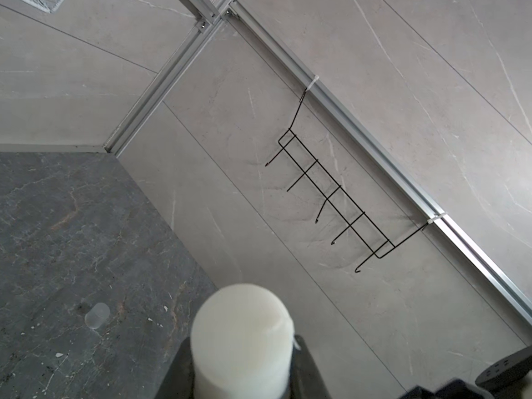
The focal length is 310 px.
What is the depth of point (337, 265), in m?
0.716
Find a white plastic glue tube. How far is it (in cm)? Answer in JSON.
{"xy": [242, 323], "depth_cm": 6.8}
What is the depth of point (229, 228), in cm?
79.4
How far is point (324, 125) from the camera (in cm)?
69.9
